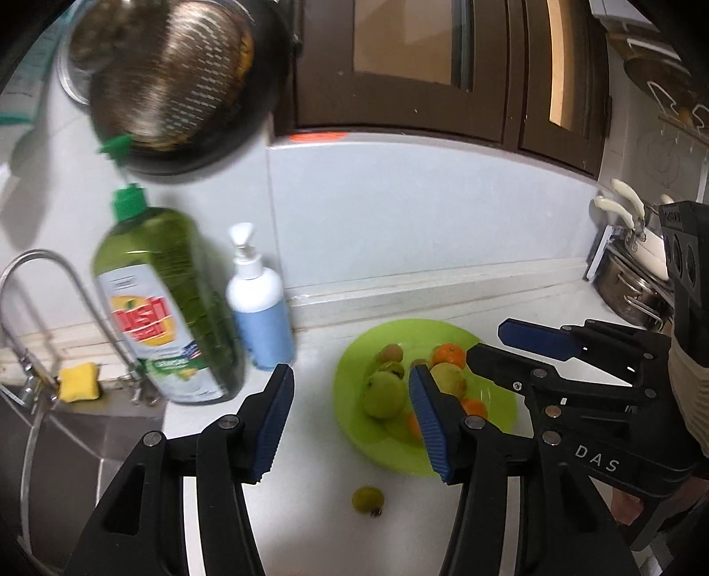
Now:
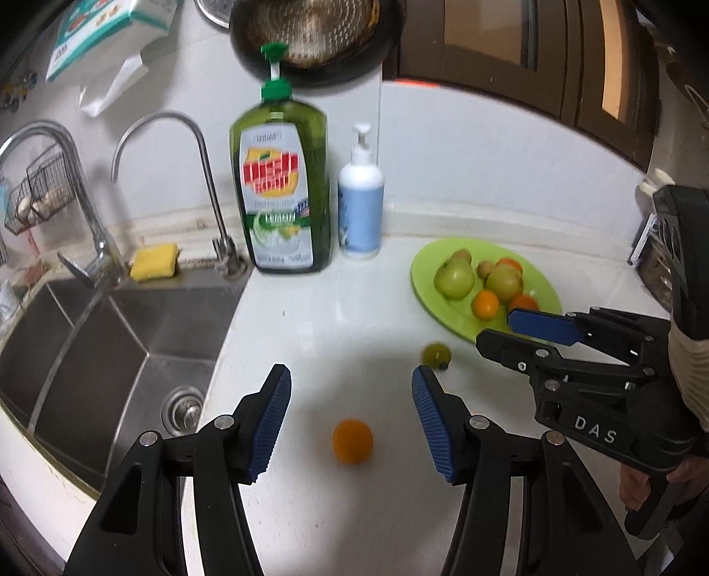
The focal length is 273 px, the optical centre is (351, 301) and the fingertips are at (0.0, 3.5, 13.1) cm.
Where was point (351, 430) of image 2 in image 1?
out of view
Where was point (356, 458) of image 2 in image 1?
out of view
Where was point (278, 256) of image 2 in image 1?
[184, 394]
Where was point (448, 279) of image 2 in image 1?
[376, 399]
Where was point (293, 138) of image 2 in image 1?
[152, 281]
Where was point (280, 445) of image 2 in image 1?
out of view
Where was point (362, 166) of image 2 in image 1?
[252, 278]
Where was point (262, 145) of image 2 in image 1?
[123, 292]
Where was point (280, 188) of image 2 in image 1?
[159, 335]
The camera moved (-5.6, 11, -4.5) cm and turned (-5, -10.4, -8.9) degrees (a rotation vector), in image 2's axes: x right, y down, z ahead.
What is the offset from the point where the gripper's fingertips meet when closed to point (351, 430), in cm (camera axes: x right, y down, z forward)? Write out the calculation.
Same point in image 1: out of view, so can't triangulate
Depth: about 18.5 cm
Right of the camera: about 0.0 cm
Down from the camera: about 9.5 cm
From the fingertips = (right, down, depth) - fingertips = (0.0, 9.5, 18.5) - (0.0, 3.5, 13.1) = (0.0, 6.0, 5.4) cm
Between the fingers? no
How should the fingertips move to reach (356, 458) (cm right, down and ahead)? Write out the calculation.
Same point in image 1: out of view, so can't triangulate
Depth: about 17.6 cm
Right of the camera: about 0.4 cm
Down from the camera: about 11.5 cm
From the fingertips = (right, down, depth) - fingertips = (0.4, 11.5, 17.6) - (0.0, 3.5, 13.1) = (0.4, 8.0, 4.5) cm
Between the fingers? no
